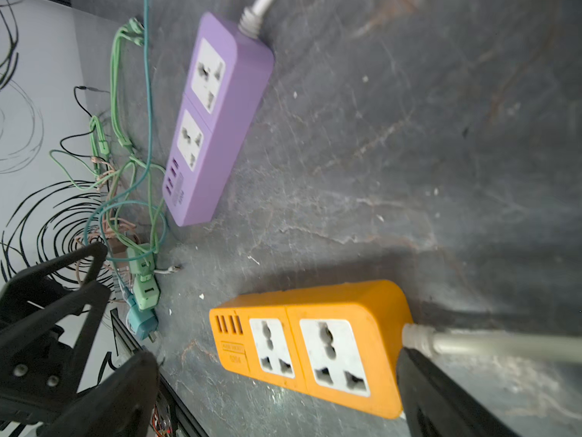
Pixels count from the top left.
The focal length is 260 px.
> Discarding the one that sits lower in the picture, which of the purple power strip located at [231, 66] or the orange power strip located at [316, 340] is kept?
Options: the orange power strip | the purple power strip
the purple power strip
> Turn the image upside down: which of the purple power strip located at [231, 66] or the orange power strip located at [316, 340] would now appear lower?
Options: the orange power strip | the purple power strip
the purple power strip
